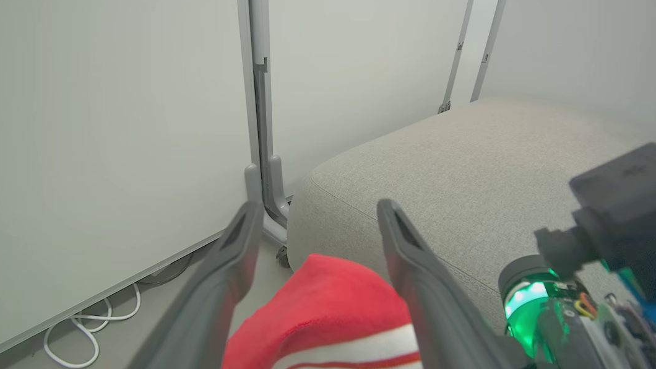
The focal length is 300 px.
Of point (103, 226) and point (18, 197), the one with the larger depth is point (103, 226).
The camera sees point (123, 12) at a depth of 48.1 cm.
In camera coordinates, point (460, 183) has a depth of 49.7 cm.
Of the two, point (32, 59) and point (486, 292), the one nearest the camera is point (486, 292).
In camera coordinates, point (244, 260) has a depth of 8.1 cm.
